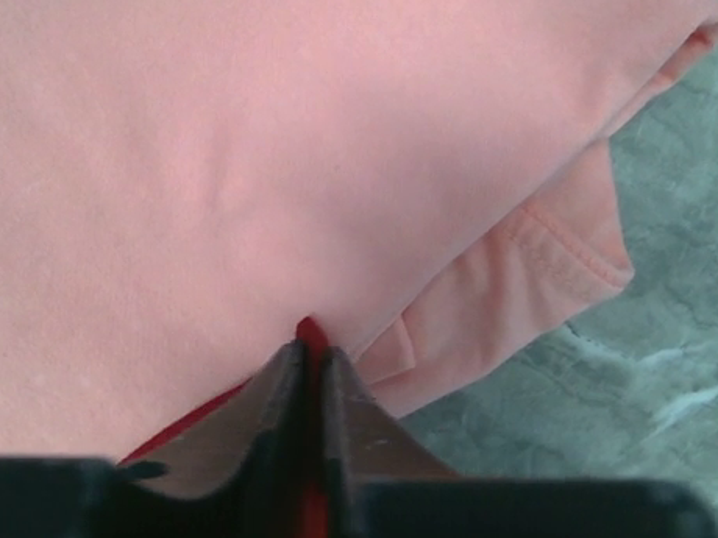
Looking at the point at (675, 326) and the point at (152, 66), the camera sits closer to the point at (152, 66).
The point at (334, 437) lies at roughly 9 cm from the camera.
Looking through the camera, the point at (373, 470) is about 8 cm away.
The depth of the point at (270, 233) is 14 cm.
The point at (522, 239) sits 15 cm from the camera.
The distance separating the point at (675, 326) and the point at (152, 66) is roughly 15 cm.
